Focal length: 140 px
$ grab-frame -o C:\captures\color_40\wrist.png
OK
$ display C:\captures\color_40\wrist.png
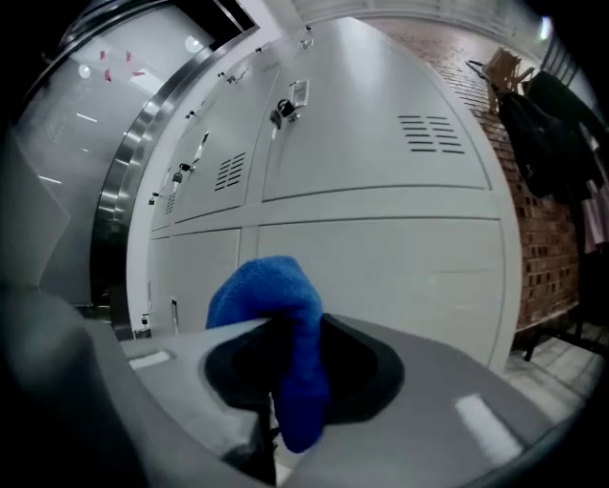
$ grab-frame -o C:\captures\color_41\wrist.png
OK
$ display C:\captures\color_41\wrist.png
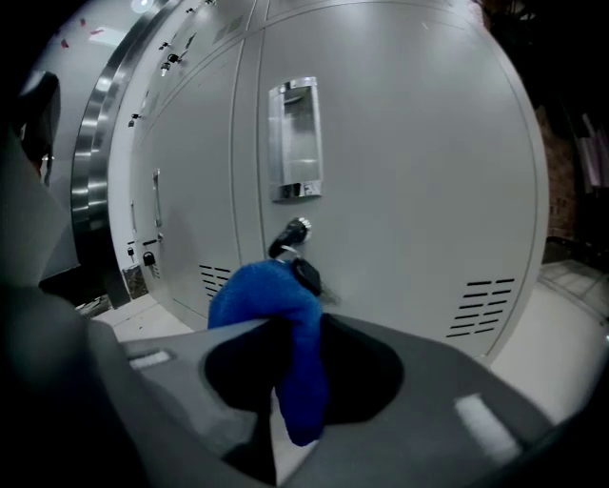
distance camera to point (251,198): 12.3 centimeters
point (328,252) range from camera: 11.0 centimeters
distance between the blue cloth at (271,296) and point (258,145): 12.3 centimeters
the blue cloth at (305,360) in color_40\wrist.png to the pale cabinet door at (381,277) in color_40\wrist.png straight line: 8.8 centimeters
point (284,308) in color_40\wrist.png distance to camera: 8.7 centimeters
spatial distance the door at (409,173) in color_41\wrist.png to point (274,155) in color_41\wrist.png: 10.3 centimeters
